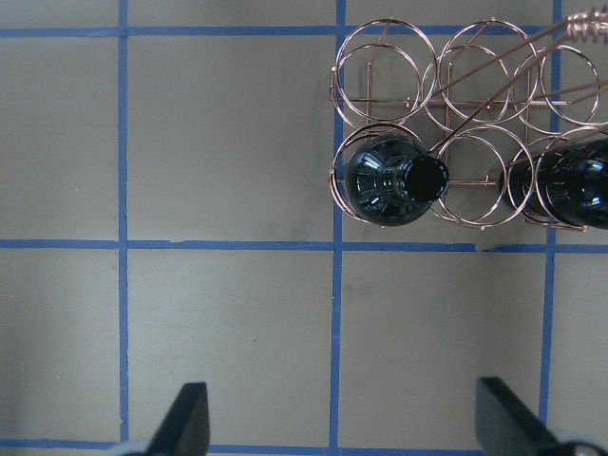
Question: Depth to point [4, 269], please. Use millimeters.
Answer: about 507mm

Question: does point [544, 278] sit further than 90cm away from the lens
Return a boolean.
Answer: false

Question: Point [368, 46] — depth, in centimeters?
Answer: about 46.6cm

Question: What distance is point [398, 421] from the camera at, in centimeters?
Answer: about 50.5cm

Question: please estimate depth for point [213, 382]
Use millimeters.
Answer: about 508mm

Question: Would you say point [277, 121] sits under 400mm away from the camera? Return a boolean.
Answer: false

